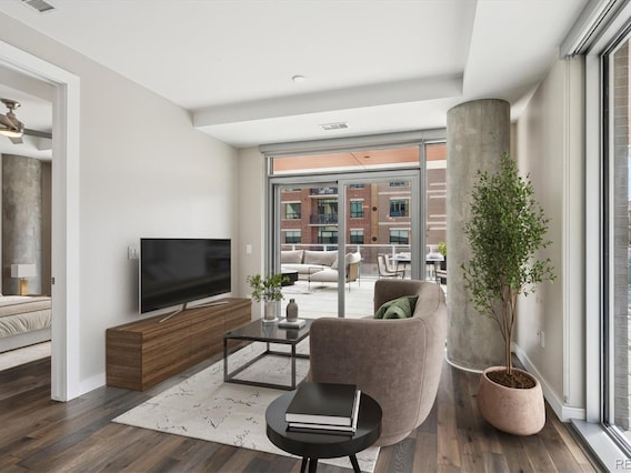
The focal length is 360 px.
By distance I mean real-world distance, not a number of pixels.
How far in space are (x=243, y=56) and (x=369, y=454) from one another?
303 centimetres

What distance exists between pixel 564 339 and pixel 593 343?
0.52 ft

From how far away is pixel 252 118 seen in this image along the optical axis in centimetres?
405

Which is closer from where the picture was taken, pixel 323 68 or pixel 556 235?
pixel 556 235

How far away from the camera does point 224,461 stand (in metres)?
2.06

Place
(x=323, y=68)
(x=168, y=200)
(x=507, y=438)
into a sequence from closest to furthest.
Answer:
1. (x=507, y=438)
2. (x=323, y=68)
3. (x=168, y=200)

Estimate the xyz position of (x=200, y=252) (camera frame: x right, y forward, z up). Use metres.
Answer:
(-1.25, 4.03, -0.17)

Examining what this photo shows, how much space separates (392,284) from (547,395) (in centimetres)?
151

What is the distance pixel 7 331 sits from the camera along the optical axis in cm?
404

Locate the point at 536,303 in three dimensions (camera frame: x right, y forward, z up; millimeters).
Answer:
(1942, 3123, -591)

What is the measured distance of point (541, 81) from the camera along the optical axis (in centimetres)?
293

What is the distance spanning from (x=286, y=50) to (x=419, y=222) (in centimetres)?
246

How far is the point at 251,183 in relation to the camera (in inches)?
207

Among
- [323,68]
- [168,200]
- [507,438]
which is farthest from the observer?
[168,200]

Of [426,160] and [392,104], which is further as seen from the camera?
[426,160]

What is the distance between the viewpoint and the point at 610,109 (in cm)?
221

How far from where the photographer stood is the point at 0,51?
2.47 meters

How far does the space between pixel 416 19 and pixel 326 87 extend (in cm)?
130

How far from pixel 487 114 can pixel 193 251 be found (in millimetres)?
3226

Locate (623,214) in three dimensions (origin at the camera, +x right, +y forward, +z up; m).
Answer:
(1.84, 2.10, 0.13)

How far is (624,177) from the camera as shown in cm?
209

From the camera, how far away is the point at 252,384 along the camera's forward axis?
310cm

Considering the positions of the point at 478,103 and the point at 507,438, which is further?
the point at 478,103
